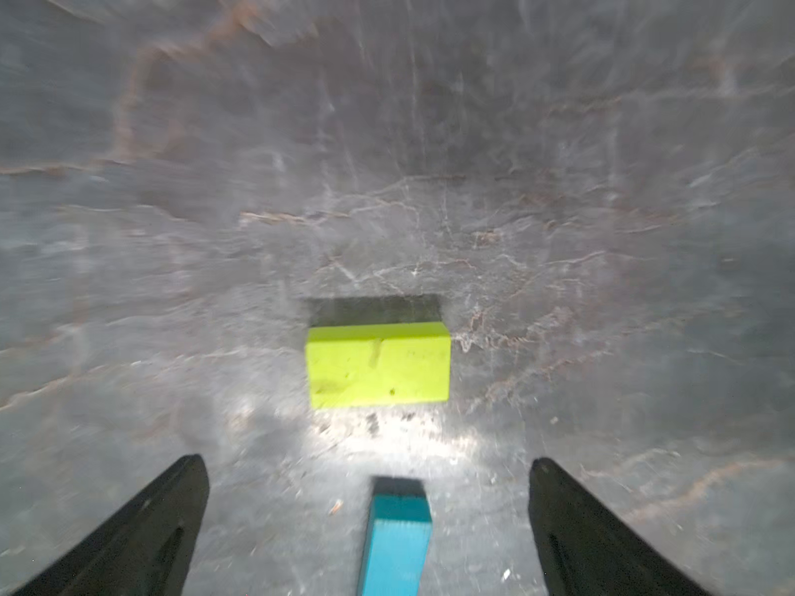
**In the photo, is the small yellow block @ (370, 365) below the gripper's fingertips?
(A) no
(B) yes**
(A)

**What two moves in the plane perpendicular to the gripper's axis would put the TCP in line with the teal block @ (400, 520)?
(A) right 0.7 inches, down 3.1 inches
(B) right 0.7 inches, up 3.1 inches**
(A)

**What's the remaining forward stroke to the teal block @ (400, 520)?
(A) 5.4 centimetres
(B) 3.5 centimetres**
(B)

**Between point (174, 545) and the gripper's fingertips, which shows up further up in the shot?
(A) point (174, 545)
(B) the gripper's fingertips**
(B)

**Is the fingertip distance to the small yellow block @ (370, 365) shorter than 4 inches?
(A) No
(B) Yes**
(B)

